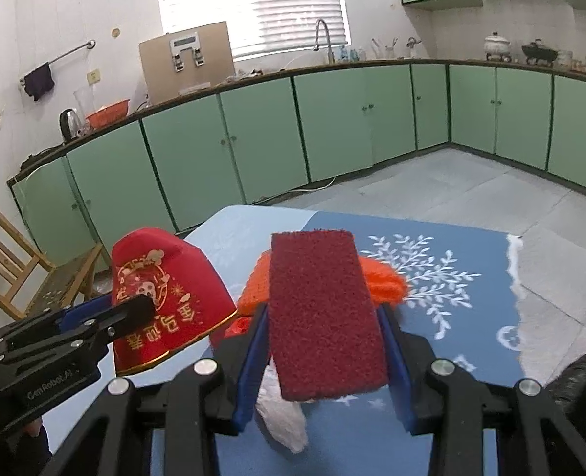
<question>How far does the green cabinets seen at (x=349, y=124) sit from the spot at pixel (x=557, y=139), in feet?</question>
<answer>Roughly 4.6ft in a straight line.</answer>
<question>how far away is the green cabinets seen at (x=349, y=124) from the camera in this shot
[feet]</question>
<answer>Approximately 5.7ft.</answer>
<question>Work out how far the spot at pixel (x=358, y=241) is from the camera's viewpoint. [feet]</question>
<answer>I'd estimate 1.4ft.</answer>
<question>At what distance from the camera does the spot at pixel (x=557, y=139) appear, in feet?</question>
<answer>4.1ft, roughly.</answer>
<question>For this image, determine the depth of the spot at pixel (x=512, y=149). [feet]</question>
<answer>Looks like 5.3ft.</answer>
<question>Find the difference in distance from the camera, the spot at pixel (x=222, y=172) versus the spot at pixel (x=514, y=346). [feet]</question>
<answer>About 4.5ft further away.</answer>
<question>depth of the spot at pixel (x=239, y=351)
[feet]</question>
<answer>Roughly 0.3ft.</answer>
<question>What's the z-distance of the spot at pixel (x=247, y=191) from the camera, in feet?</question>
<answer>The camera is 5.6ft from the spot at pixel (x=247, y=191).</answer>
